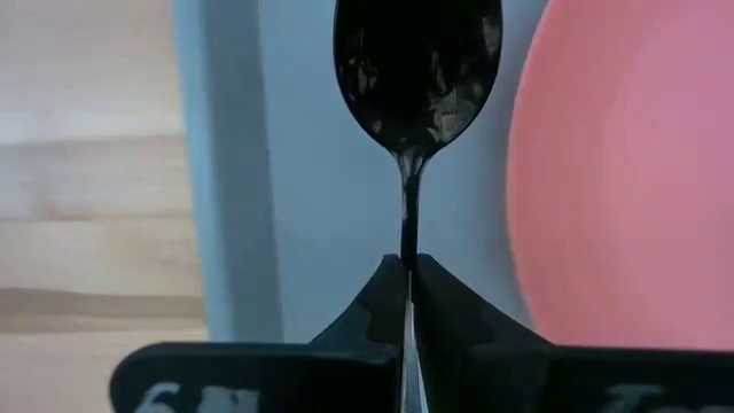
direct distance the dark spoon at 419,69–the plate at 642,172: 4 in
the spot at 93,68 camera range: 6 in
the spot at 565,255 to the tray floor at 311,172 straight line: 4 in
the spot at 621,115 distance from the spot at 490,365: 5 in
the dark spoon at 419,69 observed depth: 4 in
